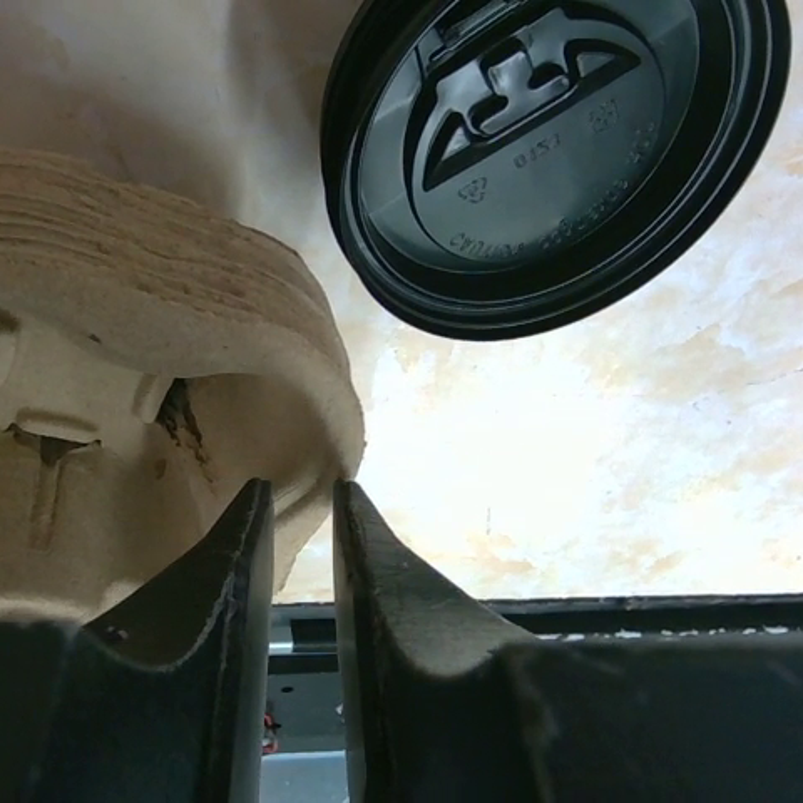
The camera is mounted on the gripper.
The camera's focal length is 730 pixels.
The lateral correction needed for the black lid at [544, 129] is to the right.
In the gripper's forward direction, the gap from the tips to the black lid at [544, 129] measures 6.3 cm.
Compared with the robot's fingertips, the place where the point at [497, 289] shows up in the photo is higher.
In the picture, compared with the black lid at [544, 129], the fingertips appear lower.
